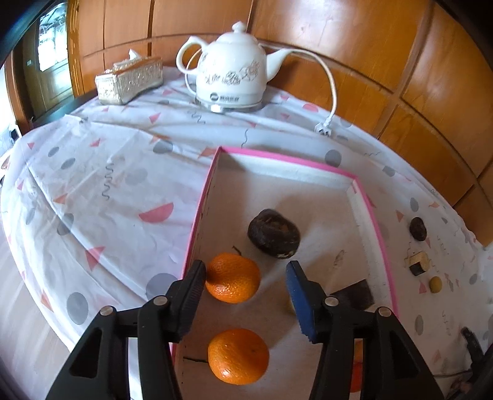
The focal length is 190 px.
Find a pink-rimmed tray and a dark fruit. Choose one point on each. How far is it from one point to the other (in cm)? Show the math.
Pink-rimmed tray: pixel (197, 222), depth ≈ 15.0 cm
Dark fruit: pixel (274, 232), depth ≈ 14.9 cm
Difference across the image ≈ 6.2 cm
Depth difference = 15.0 - 14.9 = 0.1 cm
Total distance = √(difference across the image² + depth difference²) = √(6.2² + 0.1²) = 6.2 cm
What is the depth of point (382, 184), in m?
0.282
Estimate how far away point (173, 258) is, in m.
0.154
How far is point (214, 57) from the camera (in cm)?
25.4
